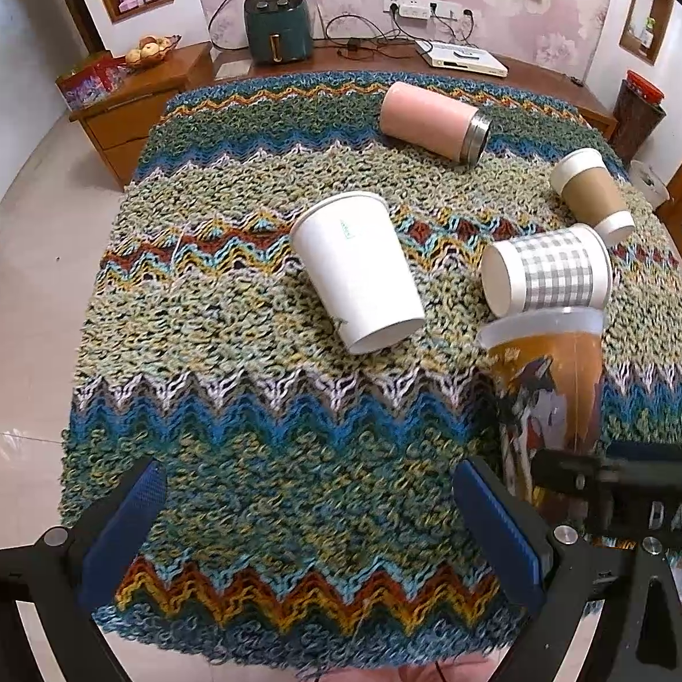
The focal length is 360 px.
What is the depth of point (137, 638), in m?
0.180
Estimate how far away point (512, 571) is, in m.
0.066
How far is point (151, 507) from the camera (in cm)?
10.0
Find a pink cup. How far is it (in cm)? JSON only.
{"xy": [422, 117], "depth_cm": 26.8}
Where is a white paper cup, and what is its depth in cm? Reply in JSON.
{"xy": [345, 240], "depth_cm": 19.8}
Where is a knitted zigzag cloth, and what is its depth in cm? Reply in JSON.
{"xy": [310, 535], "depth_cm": 20.3}
